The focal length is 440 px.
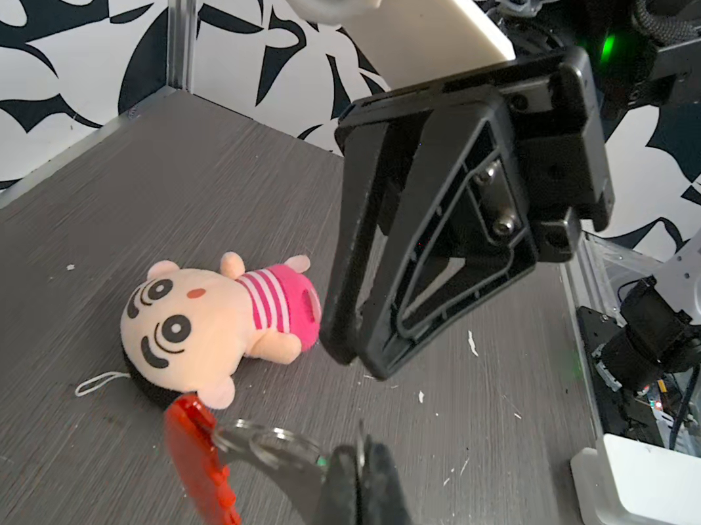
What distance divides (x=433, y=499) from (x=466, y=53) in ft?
1.25

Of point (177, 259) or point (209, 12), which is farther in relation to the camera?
point (209, 12)

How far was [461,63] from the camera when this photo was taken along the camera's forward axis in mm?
153

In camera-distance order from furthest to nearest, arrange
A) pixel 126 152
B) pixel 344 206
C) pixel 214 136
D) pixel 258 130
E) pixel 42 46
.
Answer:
pixel 258 130 → pixel 214 136 → pixel 126 152 → pixel 42 46 → pixel 344 206

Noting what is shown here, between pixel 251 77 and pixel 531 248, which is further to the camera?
pixel 251 77

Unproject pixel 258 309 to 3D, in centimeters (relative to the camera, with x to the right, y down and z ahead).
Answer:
(-8.5, 3.8, 41.6)

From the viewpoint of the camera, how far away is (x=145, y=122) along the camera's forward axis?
2.188 ft

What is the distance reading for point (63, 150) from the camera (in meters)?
0.60

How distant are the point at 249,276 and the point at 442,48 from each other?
33.3cm

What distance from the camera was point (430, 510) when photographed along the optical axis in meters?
0.41

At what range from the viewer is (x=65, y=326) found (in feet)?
1.39

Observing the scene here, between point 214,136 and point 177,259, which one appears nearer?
point 177,259

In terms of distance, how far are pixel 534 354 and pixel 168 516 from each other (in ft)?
1.46

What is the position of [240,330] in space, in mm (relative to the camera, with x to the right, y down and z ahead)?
(-94, 52, 388)

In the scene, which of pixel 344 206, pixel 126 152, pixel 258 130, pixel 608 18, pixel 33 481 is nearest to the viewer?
pixel 344 206

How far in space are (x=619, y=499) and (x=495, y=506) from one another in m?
0.11

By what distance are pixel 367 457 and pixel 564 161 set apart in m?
0.11

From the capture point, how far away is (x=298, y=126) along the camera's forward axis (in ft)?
2.69

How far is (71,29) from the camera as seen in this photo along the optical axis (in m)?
0.54

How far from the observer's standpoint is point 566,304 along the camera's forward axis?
26.30 inches

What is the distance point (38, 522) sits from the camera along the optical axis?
32.8 cm

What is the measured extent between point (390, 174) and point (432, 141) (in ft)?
0.07

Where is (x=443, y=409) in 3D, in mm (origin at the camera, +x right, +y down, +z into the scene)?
(100, 145, 484)
